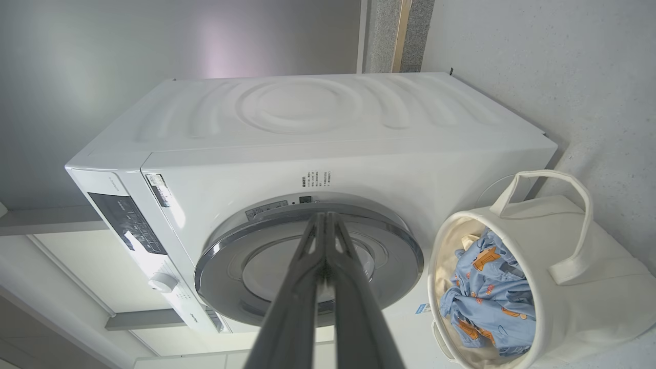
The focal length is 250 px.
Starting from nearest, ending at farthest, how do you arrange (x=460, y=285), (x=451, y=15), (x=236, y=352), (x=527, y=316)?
(x=527, y=316), (x=460, y=285), (x=451, y=15), (x=236, y=352)

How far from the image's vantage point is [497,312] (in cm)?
36.0

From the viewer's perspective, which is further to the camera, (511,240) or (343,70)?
(343,70)

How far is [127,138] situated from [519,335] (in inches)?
27.00

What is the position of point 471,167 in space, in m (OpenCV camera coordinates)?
(0.251, -0.027, 0.426)

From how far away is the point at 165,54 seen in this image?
1038 millimetres

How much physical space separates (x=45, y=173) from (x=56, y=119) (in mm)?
357

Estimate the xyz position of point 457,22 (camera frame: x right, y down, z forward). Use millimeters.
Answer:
(379, -460, 701)

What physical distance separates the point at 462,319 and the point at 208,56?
125.8 centimetres

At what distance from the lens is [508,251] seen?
1.081 ft

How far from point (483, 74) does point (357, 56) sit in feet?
2.17

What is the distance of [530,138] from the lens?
1.435 ft

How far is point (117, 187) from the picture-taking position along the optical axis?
1.252 feet

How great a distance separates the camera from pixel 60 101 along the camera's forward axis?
1066mm

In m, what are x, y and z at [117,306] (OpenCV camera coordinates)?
(-1.462, 0.871, 1.710)

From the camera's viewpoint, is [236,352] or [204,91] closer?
[204,91]

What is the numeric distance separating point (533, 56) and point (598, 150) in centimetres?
22.7

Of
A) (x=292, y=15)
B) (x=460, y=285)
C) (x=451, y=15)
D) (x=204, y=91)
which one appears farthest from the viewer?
(x=292, y=15)

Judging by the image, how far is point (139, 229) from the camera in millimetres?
446

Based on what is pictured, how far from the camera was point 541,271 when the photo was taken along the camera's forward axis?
29.9cm

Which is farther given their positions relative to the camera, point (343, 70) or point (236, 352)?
point (236, 352)

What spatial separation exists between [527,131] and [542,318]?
333mm

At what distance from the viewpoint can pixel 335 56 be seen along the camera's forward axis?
1138 millimetres
